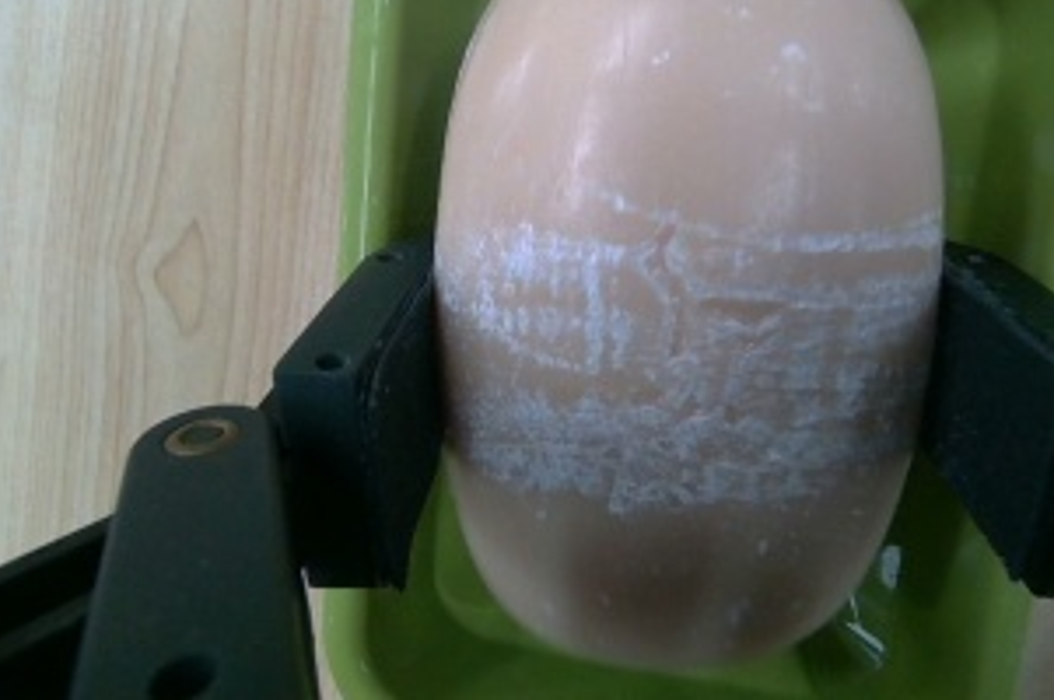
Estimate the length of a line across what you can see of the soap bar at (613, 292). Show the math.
Actual size ≈ 4.7 cm
Endpoints: (439, 292), (933, 292)
Size in pixels = 933 − 439 = 494 px
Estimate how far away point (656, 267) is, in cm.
6.4
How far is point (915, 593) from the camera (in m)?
0.115
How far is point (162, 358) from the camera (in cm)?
14.4
